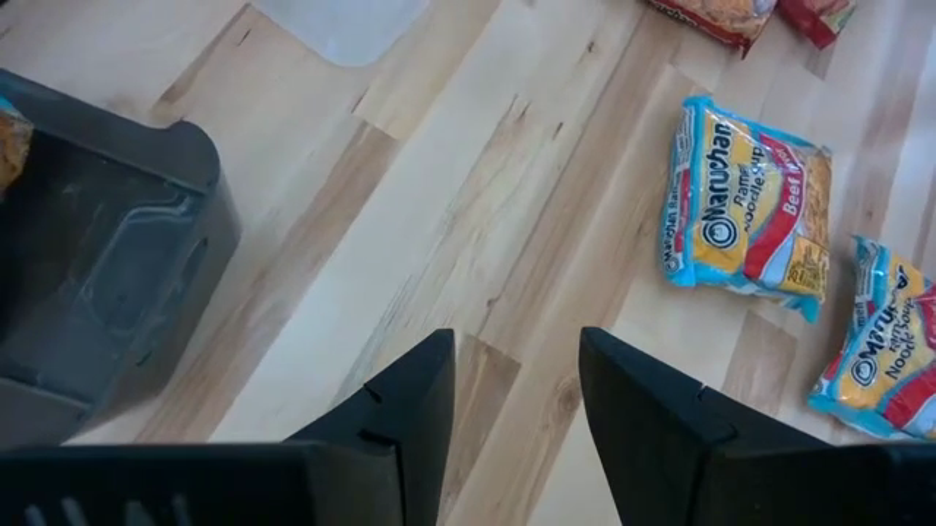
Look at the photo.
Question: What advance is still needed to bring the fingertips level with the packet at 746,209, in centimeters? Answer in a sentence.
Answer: For the fingertips to be even with the packet at 746,209, the arm must advance 20 centimeters.

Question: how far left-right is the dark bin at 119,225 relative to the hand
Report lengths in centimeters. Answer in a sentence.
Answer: The lateral shift required before the jaws line up with the dark bin at 119,225 is 20 centimeters to the left.

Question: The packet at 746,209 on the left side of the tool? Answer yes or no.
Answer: no

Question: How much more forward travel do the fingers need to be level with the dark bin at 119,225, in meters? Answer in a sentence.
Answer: For the fingertips to be even with the dark bin at 119,225, the arm must advance 0.15 meters.

